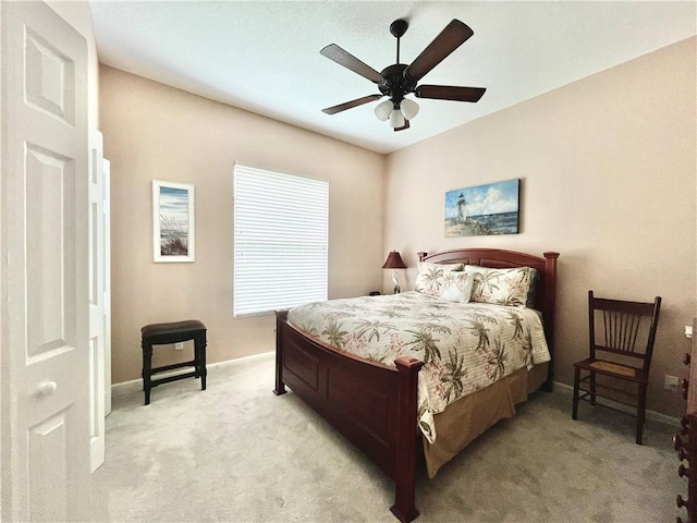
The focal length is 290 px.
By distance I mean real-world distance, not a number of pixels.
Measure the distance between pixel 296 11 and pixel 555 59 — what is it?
2.18 m

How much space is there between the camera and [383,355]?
5.60 ft

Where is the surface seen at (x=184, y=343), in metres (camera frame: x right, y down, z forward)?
(-1.75, 0.88, 3.10)

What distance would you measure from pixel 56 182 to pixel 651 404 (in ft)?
13.4

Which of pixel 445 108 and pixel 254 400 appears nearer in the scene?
pixel 254 400

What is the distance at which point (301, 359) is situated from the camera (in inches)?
96.7

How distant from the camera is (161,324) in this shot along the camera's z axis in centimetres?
284

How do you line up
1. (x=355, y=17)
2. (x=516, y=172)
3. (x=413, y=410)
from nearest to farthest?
1. (x=413, y=410)
2. (x=355, y=17)
3. (x=516, y=172)

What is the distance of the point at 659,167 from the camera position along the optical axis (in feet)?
7.75

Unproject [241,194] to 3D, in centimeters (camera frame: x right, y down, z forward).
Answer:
(-128, -80, 346)

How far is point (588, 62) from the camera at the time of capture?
2.52 meters

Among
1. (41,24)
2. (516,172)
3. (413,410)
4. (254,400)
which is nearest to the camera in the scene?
(41,24)

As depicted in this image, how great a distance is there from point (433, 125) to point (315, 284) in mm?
2671

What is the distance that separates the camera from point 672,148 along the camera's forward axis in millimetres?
2305

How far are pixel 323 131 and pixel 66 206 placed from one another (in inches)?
135

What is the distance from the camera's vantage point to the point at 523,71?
2650 millimetres

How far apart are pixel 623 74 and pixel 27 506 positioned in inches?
177

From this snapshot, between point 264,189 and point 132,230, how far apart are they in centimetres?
146

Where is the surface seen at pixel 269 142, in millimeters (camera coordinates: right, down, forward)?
(-997, -1506, 3668)

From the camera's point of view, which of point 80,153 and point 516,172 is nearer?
point 80,153

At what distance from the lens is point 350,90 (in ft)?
9.87

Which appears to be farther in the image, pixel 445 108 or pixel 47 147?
pixel 445 108

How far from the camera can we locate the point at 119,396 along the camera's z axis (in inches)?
104
